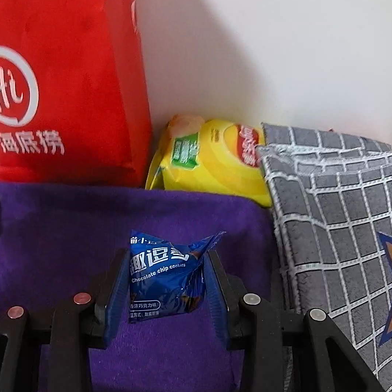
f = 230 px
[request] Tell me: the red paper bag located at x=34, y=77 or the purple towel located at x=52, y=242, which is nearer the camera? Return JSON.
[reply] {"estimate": "red paper bag"}
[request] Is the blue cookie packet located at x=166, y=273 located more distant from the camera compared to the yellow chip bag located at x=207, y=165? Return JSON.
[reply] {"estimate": false}
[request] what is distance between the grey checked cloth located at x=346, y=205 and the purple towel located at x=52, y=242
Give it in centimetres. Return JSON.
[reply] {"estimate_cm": 32.9}
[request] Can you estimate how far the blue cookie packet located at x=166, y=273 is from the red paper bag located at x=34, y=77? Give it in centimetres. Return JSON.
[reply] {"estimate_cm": 16.6}
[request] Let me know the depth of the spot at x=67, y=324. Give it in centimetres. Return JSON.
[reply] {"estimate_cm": 5.6}
